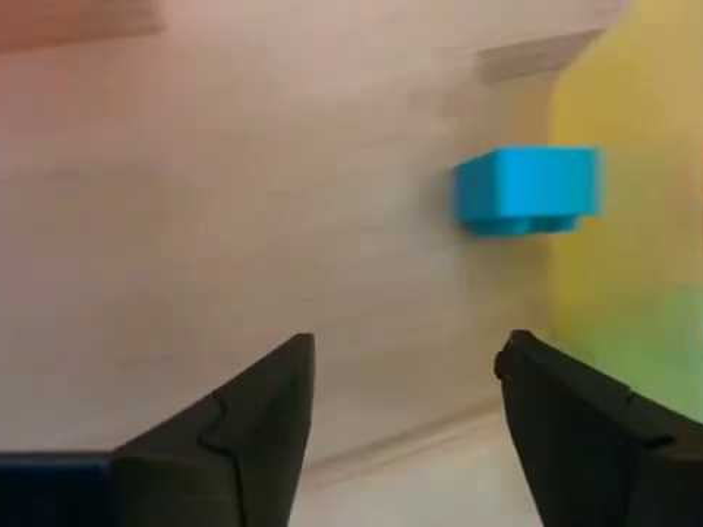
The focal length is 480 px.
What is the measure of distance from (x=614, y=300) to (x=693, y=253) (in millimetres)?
29

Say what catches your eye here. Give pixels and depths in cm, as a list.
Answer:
- light-blue block (525, 192): 12.9 cm

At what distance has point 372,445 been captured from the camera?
0.512ft

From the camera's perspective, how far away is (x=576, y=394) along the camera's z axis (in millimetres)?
72

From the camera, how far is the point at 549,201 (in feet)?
0.425

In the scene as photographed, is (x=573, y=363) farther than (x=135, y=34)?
No

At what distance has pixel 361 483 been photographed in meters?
0.156

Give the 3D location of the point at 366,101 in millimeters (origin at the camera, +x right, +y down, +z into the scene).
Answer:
(5, -52, 152)

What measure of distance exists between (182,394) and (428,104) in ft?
0.395

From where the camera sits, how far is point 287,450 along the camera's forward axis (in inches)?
3.24

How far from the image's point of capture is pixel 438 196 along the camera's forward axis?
15.7 cm

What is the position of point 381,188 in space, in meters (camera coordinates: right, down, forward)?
(0.010, -0.024, 0.154)

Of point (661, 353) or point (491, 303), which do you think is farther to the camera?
point (491, 303)

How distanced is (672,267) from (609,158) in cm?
3.8

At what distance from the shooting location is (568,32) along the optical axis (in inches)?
6.43

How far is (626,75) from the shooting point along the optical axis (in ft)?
0.445

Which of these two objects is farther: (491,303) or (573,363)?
(491,303)

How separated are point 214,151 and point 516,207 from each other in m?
0.090
